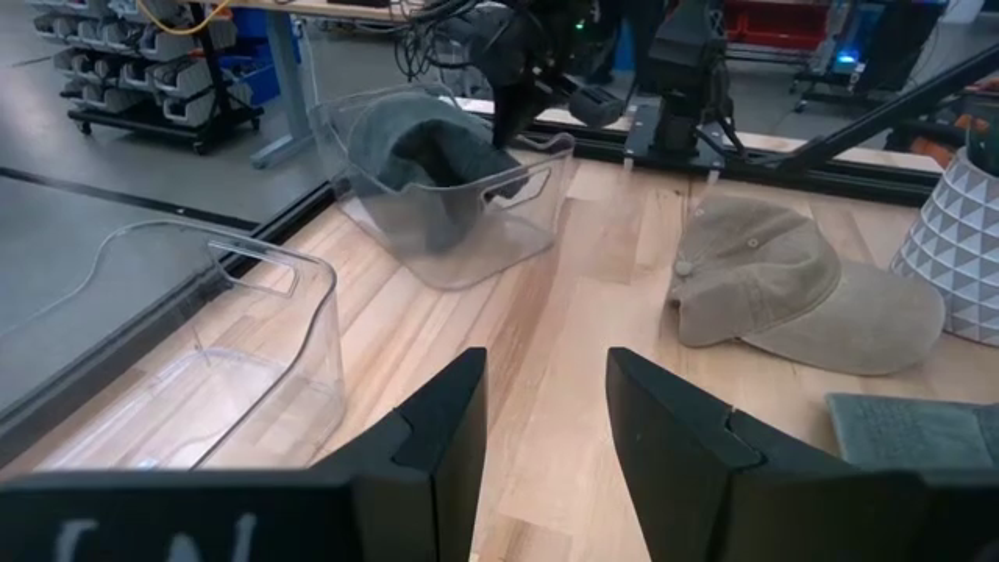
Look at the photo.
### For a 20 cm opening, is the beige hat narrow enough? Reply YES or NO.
YES

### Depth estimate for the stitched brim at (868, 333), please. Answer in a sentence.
I'd estimate 37.9 cm.

